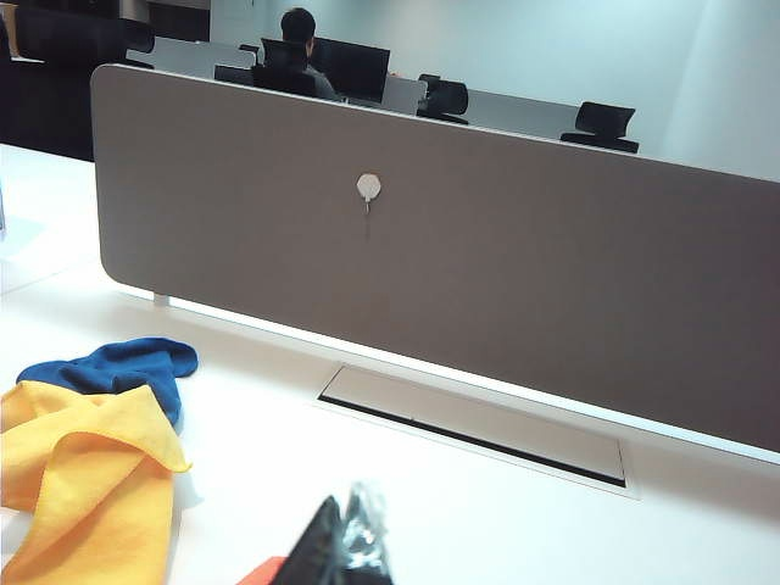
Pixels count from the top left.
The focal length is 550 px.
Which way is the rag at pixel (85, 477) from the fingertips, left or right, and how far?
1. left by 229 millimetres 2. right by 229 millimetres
1. left by 229 millimetres
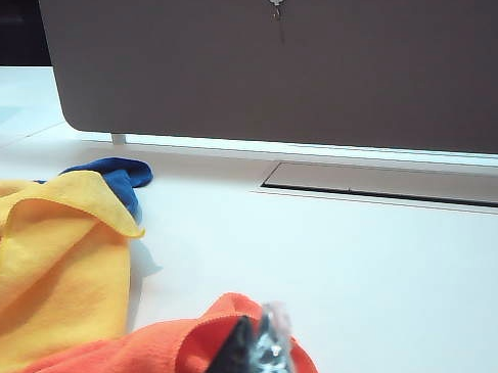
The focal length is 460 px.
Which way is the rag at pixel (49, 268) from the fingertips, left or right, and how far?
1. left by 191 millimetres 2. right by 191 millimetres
1. left by 191 millimetres
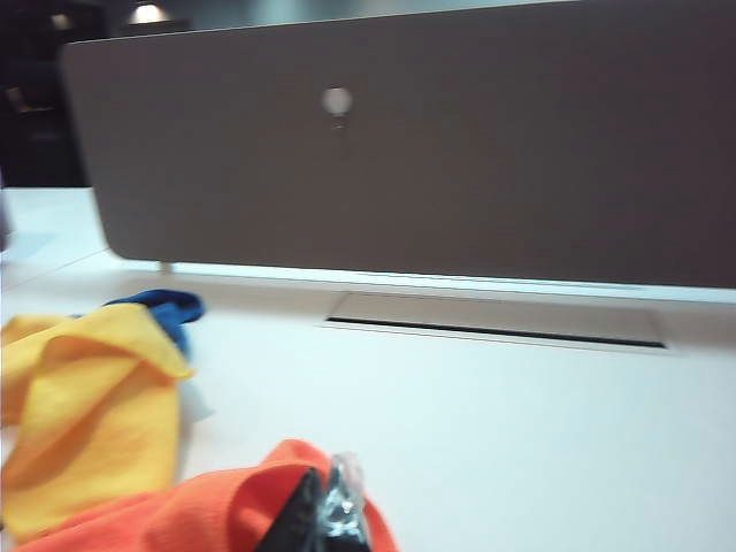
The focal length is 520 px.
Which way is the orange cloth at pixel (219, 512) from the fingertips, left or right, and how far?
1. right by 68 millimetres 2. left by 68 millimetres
2. left by 68 millimetres
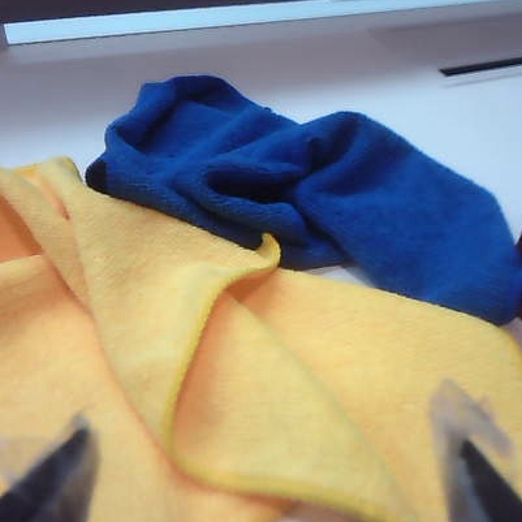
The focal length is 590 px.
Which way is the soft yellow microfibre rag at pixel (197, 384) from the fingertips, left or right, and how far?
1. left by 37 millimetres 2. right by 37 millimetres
1. left by 37 millimetres
